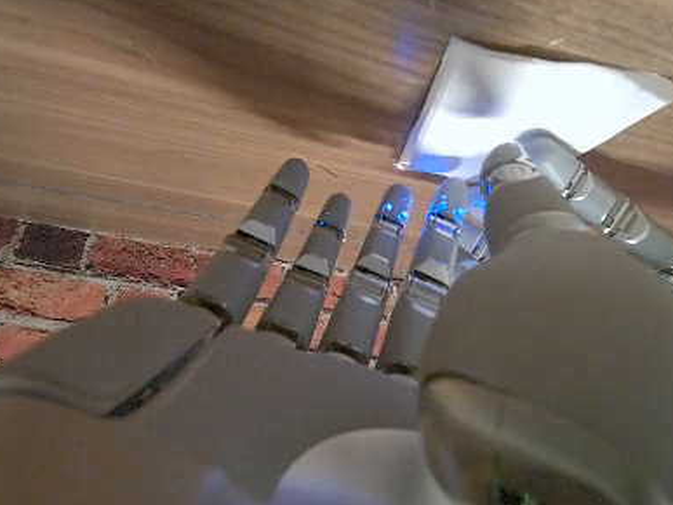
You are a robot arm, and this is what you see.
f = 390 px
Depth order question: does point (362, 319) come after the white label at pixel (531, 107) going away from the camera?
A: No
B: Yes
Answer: A
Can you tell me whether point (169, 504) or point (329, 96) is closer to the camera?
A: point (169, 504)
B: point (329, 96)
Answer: A
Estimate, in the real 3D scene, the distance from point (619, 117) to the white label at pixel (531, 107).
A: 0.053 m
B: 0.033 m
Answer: B
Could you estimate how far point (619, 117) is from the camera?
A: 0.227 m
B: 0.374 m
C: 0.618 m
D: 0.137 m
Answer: D
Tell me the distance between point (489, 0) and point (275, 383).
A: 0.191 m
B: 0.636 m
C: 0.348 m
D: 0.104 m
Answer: D
